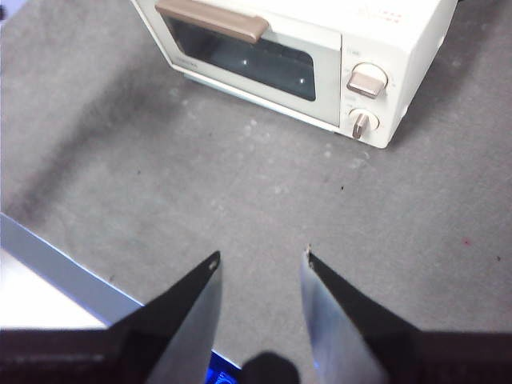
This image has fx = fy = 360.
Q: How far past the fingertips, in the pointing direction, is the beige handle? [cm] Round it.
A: 28 cm
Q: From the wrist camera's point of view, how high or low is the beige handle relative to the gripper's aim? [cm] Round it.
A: Up 9 cm
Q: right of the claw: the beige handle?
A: No
